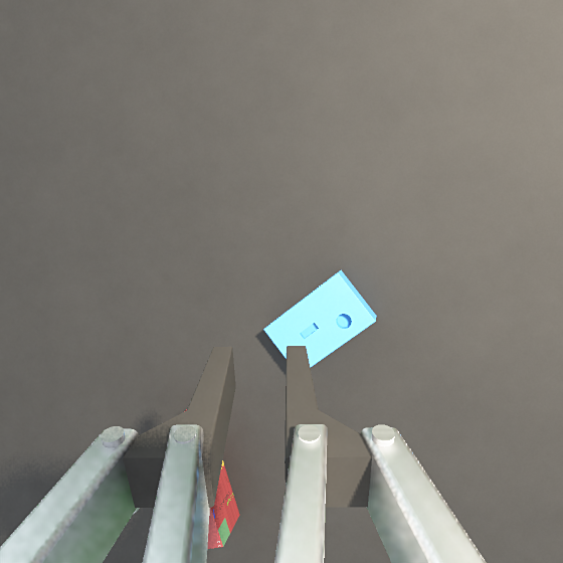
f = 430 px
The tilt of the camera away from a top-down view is 15 deg.
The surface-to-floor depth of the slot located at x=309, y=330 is 0.003 meters.
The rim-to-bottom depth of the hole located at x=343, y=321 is 0.005 meters.
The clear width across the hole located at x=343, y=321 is 0.009 meters.
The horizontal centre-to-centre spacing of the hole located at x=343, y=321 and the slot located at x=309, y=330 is 0.023 meters.
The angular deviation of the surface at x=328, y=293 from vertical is 90 deg.
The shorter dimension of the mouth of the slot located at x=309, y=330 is 0.005 meters.
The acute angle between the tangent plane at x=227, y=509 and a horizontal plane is 90 deg.
